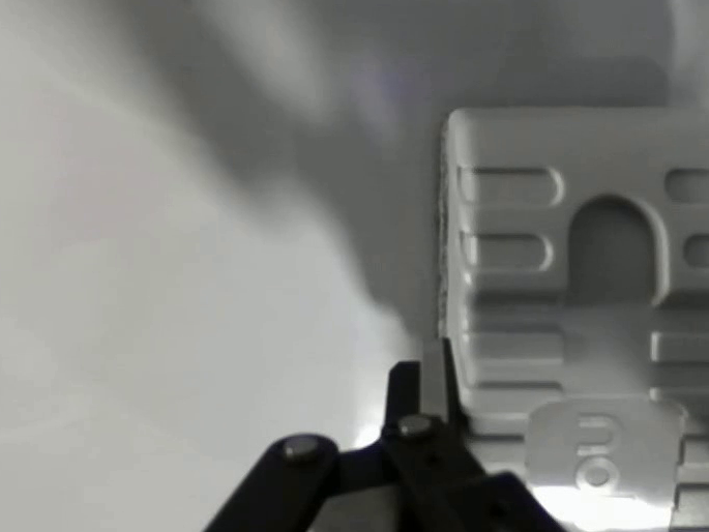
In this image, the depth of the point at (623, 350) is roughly 13.1 cm.
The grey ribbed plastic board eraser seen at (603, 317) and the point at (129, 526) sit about 14.0 cm from each other.
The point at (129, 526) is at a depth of 20.4 cm.
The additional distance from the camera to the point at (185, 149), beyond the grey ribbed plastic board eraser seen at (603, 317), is 4.0 cm.
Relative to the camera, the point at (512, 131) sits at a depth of 13.4 cm.
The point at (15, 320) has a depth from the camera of 18.5 cm.
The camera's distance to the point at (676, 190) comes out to 13.0 cm.
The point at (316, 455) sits 11.4 cm from the camera.
